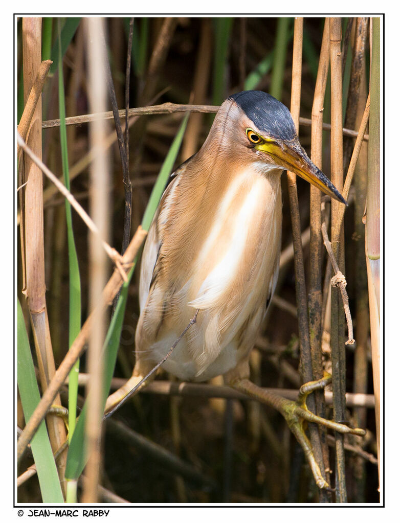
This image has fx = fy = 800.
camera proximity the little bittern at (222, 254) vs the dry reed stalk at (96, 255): the dry reed stalk
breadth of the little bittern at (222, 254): 7.7 centimetres
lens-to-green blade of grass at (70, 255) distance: 37.6 centimetres
